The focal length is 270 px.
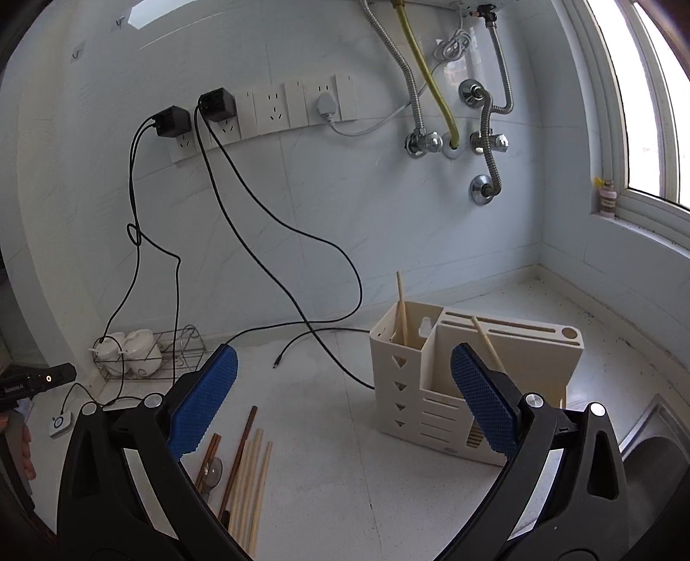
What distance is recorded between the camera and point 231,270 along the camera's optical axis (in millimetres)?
479

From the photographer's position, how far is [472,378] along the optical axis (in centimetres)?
8.8

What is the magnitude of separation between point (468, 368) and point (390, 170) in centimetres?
41.7

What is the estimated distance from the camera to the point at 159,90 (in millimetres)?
316

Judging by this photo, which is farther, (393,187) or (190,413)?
(393,187)

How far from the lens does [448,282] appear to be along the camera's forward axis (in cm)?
55.4

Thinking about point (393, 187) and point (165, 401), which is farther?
point (393, 187)

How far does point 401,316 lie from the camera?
29.4 centimetres

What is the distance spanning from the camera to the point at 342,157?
16.80 inches

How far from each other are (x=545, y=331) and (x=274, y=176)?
17.52 inches

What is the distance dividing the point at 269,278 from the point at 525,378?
0.446m

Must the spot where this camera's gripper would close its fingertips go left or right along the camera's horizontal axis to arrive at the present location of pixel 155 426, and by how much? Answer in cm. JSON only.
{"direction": "left", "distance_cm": 5.6}

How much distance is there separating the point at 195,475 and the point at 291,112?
0.578 metres

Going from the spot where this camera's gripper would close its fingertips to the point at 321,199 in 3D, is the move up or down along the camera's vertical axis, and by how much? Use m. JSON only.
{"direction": "up", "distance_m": 0.164}

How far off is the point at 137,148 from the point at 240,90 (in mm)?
231

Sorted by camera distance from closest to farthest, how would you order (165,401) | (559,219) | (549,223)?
1. (165,401)
2. (559,219)
3. (549,223)

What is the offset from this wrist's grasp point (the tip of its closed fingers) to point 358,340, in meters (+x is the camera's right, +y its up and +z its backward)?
(0.029, -0.095, -0.375)

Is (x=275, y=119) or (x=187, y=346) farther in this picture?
(x=187, y=346)

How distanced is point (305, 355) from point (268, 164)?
0.354 m

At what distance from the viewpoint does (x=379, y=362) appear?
0.817ft

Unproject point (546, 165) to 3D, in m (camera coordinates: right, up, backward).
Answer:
(0.497, 0.260, -0.466)

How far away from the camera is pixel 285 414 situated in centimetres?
35.8

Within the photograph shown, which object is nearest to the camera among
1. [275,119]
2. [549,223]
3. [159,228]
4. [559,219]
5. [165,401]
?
[165,401]

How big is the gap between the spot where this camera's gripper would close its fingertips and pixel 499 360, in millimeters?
173

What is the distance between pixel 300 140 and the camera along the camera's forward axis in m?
0.405

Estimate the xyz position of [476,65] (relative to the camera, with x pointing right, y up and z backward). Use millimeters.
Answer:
(275, 427, -368)

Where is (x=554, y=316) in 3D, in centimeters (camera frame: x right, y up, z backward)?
(45.6, -9.5, -43.0)
